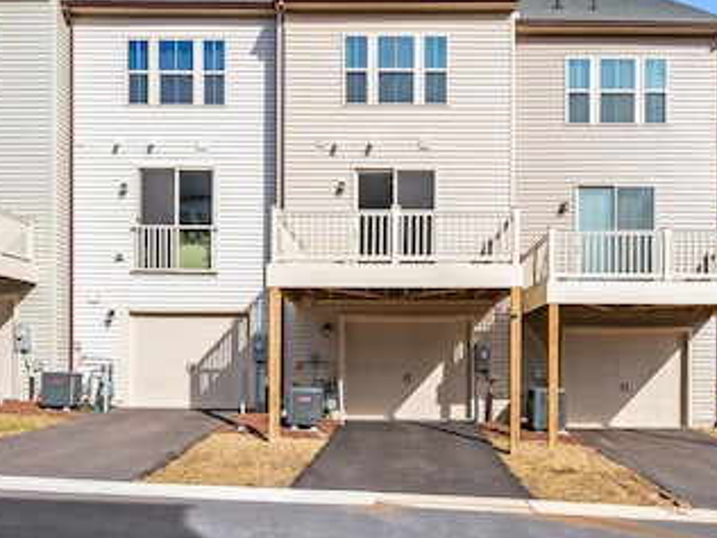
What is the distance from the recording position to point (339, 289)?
13007 millimetres

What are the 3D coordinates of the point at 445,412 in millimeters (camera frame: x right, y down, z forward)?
(1925, 3139, 15775)

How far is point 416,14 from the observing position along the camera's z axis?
52.8 feet

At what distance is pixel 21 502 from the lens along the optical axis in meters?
8.29

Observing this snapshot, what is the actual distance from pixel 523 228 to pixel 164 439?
8953 mm

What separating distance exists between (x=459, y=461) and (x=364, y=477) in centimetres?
196

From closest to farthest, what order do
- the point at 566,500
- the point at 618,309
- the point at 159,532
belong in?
the point at 159,532 < the point at 566,500 < the point at 618,309

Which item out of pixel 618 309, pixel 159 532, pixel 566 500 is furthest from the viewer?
pixel 618 309

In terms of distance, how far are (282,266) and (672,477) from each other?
716 centimetres

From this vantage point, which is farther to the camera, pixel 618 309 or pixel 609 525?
pixel 618 309

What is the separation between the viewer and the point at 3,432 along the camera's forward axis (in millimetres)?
12770

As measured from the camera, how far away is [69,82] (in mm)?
16921

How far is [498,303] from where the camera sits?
51.3 feet

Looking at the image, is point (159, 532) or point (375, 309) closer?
point (159, 532)

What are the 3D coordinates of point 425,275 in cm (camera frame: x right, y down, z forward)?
(119, 13, 1275)

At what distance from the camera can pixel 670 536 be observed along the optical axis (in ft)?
24.6

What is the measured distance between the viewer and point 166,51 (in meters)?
16.9

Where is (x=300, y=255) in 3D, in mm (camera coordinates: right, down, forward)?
(-1021, -230, 13111)

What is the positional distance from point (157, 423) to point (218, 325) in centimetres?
298

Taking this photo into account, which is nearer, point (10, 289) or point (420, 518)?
point (420, 518)

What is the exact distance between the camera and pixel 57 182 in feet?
53.9

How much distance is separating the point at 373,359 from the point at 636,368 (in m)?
5.95

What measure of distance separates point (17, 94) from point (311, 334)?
27.4 feet
